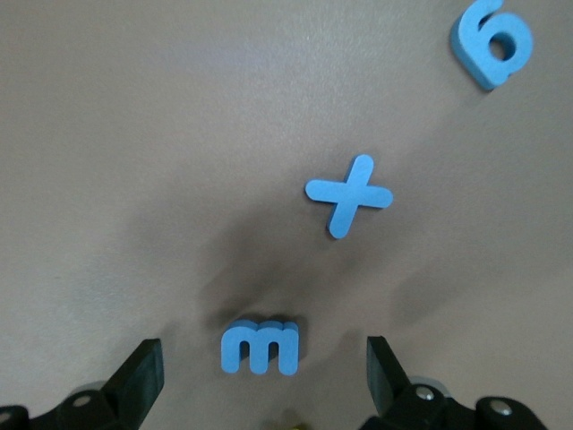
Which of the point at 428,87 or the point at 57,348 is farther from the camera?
the point at 57,348

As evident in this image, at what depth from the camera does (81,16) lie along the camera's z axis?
0.150 m

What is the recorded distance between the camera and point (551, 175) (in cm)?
15.8

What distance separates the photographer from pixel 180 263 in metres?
0.167

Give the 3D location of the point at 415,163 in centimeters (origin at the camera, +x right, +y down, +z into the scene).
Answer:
(5.8, -2.4, 15.8)

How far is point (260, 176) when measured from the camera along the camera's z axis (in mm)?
160

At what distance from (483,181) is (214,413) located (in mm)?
176

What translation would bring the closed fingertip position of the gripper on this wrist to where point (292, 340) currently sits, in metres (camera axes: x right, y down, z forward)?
(0.013, -0.002, -0.003)

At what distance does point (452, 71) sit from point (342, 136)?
0.183 feet

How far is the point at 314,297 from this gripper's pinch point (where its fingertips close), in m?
0.031

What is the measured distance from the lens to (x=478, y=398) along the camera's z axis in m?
0.176

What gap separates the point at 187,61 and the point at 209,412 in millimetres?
173

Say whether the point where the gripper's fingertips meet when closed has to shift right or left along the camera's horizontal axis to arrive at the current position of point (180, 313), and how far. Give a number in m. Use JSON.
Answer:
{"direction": "left", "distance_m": 0.043}

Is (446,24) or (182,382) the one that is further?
(182,382)

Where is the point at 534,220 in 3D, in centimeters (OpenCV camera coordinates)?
(11.6, 0.2, 16.1)

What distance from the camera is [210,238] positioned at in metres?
0.165

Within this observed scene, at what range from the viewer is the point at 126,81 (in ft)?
0.505

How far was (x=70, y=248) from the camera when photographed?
16.6 cm

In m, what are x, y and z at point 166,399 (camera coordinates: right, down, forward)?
(-0.063, 0.094, 0.178)

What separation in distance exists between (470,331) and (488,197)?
0.219 ft

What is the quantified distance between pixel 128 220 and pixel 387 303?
0.130m

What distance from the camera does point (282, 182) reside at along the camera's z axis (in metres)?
0.160

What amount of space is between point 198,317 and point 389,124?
0.129 meters

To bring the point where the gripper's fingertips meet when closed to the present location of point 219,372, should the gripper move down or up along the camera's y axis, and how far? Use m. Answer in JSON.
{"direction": "down", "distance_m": 0.019}

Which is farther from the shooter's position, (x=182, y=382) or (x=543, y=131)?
(x=182, y=382)
